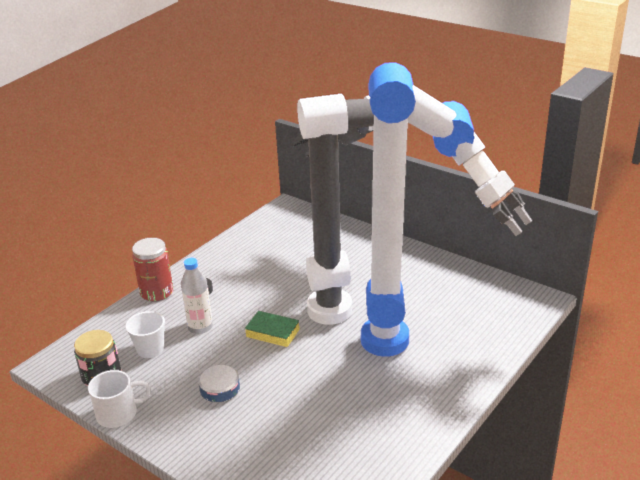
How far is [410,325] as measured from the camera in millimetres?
1865

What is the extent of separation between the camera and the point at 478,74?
5.240 meters

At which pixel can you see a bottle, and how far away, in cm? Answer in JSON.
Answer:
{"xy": [196, 298], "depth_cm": 181.4}

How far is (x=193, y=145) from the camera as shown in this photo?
4.518 m

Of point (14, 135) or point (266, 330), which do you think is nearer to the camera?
point (266, 330)

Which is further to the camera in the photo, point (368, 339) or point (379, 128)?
point (368, 339)

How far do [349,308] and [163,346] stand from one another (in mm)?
434

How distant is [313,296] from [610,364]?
1464 mm

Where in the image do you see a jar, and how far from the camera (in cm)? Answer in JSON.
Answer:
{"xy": [152, 269], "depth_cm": 192.3}

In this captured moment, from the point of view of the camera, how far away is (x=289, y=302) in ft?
6.418

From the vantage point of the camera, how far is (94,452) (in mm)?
2627

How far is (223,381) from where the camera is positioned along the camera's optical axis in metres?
1.679

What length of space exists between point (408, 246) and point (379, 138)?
0.666 meters

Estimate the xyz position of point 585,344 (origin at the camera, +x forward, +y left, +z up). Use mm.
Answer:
(2979, -979, -385)

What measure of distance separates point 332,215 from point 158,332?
45.9cm

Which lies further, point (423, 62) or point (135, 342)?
point (423, 62)

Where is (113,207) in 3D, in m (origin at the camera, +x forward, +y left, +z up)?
(3.967, 1.014, 0.160)

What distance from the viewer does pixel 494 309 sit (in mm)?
1903

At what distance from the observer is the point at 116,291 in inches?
132.83
